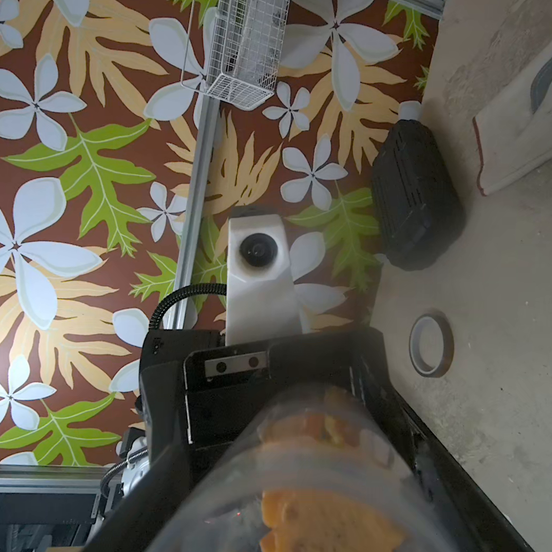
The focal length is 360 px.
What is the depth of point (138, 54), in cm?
62.3
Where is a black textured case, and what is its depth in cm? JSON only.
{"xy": [420, 211], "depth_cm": 53.8}
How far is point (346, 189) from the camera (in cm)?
76.5
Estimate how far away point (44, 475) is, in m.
0.699
